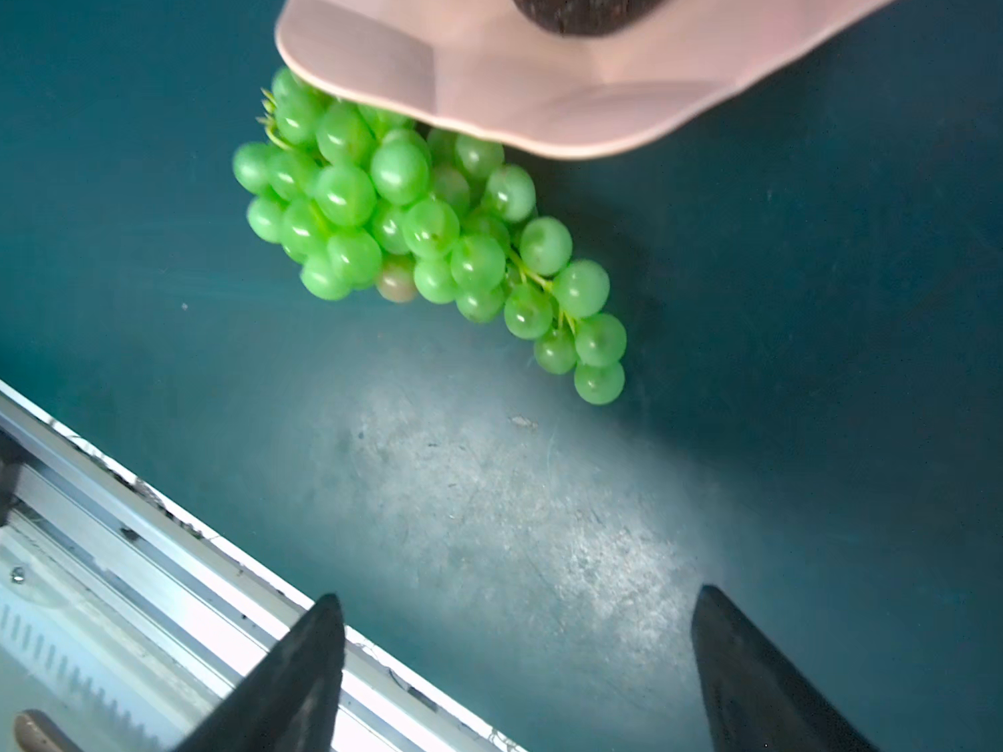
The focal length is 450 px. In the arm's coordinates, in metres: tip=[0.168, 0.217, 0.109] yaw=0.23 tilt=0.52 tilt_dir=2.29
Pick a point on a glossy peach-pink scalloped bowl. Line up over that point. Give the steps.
Glossy peach-pink scalloped bowl: at (441, 55)
Going straight down, the gripper lands at: (561, 494)
Gap right in the image ≈ -0.040 m
Gap up in the image ≈ 0.159 m
Image right, in the arm's axes = (cos(yaw), sin(yaw)) = (cos(0.23), sin(0.23)) = (0.974, 0.228)
Image up, in the arm's axes = (-sin(yaw), cos(yaw)) = (-0.228, 0.974)
Move = gap right × image right + gap up × image up = -0.040 × (0.974, 0.228) + 0.159 × (-0.228, 0.974) = (-0.075, 0.146) m
Goal = tip + move = (0.168, 0.217) + (-0.075, 0.146) = (0.093, 0.363) m
Distance to move = √((-0.075)² + 0.146²) = 0.164 m
Already lined up (within 0.02 m)? 0.164 ≥ 0.02, so no
